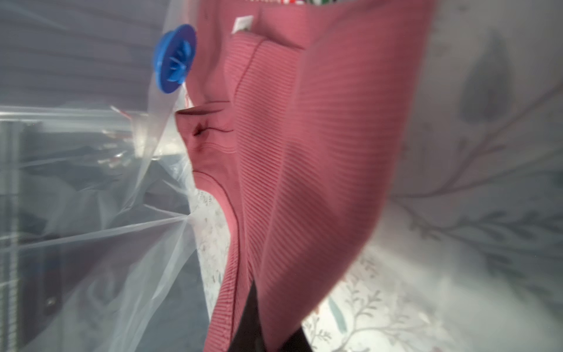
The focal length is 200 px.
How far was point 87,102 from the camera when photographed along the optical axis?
0.537 meters

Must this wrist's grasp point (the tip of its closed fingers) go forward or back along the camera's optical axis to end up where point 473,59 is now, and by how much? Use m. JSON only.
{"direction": "back", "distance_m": 0.017}

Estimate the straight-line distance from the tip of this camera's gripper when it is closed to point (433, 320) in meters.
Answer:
0.082

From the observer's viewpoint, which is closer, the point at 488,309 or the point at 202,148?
the point at 488,309

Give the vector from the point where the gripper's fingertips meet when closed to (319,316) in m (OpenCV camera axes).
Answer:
(0.039, 0.064, 0.073)

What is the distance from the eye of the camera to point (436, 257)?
9.5cm

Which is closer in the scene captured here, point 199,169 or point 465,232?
point 465,232

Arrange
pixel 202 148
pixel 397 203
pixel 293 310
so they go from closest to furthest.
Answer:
pixel 293 310
pixel 397 203
pixel 202 148

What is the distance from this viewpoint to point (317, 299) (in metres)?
0.084

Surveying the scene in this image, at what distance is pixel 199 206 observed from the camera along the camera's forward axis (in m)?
0.473

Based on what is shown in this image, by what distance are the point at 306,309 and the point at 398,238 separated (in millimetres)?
67

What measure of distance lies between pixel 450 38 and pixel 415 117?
0.031m

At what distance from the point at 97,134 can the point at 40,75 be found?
0.164 metres

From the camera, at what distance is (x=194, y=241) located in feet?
1.881

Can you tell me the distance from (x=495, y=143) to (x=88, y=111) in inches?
30.91

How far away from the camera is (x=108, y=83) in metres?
0.499

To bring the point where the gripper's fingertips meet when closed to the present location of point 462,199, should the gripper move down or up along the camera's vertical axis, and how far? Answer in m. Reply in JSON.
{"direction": "up", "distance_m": 0.040}

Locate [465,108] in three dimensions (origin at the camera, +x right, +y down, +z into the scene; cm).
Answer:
(8.0, -2.5, 8.1)

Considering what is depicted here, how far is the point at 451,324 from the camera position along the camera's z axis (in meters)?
0.093

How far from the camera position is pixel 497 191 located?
0.077 meters

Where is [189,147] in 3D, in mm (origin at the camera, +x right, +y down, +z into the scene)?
(-96, -27, 227)

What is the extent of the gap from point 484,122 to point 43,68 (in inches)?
27.40

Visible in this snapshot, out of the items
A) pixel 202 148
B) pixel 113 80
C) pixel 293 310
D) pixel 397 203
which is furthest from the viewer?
pixel 113 80

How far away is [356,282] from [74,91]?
709 millimetres

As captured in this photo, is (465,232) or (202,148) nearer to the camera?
(465,232)

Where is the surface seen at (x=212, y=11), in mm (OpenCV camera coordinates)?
(-59, -148, 194)

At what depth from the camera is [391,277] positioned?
0.374 feet
